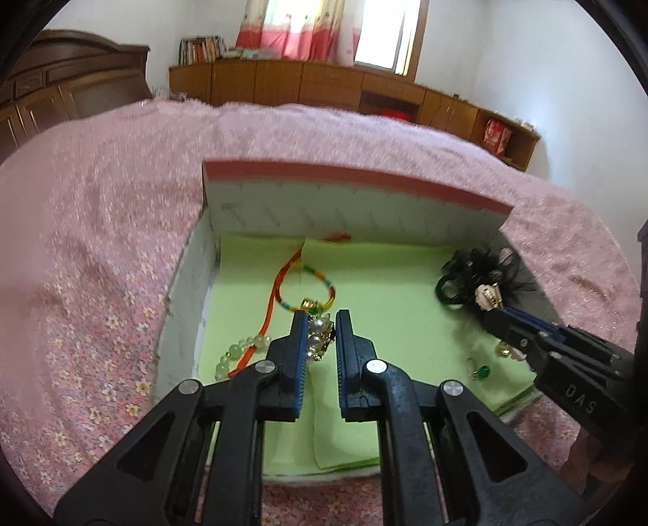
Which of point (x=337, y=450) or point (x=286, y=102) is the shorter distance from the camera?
point (x=337, y=450)
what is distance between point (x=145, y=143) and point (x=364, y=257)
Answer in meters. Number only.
0.452
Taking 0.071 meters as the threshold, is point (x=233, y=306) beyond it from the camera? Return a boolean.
True
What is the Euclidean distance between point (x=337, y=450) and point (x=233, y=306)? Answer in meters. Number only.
0.115
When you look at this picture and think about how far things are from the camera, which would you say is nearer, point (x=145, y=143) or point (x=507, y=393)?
point (x=507, y=393)
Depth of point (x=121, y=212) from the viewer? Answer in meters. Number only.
0.223
